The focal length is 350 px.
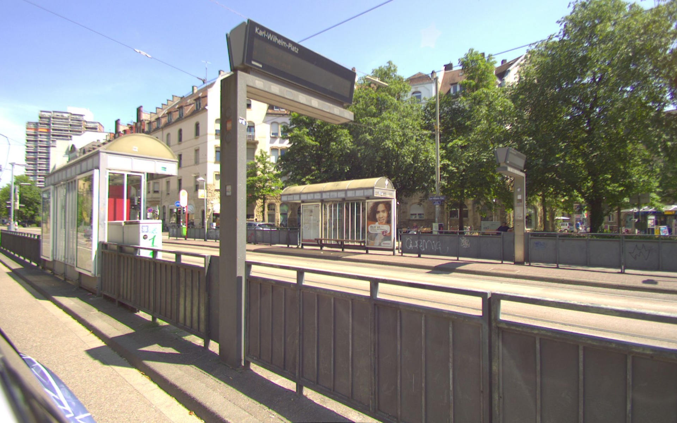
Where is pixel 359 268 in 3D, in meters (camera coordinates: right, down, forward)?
(0.82, 1.79, 11.12)

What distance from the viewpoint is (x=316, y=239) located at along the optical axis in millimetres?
15490

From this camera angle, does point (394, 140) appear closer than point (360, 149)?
Yes

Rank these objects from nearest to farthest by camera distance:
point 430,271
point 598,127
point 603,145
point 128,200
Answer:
1. point 128,200
2. point 430,271
3. point 598,127
4. point 603,145

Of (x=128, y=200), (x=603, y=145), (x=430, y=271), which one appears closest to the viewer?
(x=128, y=200)

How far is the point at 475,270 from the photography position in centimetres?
945

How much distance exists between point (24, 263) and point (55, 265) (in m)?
4.69

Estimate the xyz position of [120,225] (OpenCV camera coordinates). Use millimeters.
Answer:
(-3436, 230, 5682)

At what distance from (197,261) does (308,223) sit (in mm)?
5296

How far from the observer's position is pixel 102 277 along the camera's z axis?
612 centimetres

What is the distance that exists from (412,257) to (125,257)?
379 inches

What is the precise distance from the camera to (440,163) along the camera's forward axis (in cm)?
2356

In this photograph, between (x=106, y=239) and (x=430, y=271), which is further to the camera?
(x=430, y=271)

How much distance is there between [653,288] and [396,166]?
1682 cm

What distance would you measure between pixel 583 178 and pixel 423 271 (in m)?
14.0

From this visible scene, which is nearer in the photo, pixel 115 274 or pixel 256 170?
pixel 115 274

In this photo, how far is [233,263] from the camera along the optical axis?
12290mm

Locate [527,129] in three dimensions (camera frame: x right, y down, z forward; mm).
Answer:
(10087, -4087, 18247)

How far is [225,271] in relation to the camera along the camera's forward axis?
403 inches

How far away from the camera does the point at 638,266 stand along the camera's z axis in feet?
28.5

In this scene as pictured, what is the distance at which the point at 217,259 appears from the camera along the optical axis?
44.6 feet

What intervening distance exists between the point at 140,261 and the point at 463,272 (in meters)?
7.92

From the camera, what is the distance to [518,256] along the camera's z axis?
1052 centimetres
